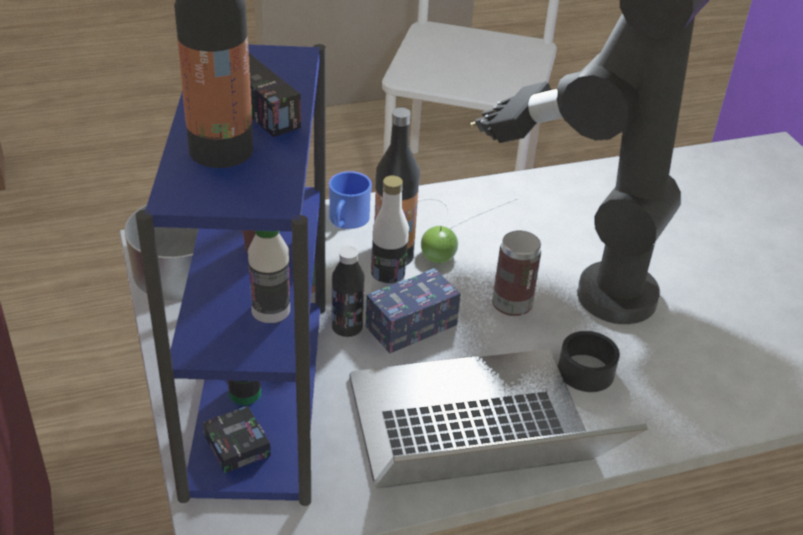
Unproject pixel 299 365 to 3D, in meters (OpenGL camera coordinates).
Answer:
(-0.126, -0.120, -1.256)

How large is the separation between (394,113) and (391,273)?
10.60 inches

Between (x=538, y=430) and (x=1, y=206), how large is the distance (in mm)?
2086

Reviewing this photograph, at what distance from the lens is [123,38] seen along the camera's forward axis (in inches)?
152.62

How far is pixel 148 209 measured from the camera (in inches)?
44.27

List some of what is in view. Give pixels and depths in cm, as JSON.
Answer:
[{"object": "bottle", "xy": [347, 294], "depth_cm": 163.8}]

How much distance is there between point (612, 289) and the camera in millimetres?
1747

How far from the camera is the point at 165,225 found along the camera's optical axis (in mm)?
1127

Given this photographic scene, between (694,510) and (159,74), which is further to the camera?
(159,74)

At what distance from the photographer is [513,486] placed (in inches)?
58.11

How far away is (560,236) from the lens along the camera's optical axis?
193.6cm

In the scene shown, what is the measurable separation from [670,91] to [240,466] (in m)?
0.828

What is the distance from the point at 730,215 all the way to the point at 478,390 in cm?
73.3

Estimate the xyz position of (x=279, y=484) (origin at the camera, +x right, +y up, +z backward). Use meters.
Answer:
(-0.171, -0.305, -1.439)

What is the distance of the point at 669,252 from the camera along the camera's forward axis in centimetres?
191.6

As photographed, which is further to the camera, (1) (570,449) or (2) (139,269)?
(2) (139,269)

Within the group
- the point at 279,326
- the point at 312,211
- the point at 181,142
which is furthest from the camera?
the point at 312,211

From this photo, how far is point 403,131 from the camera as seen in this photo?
1.686 meters
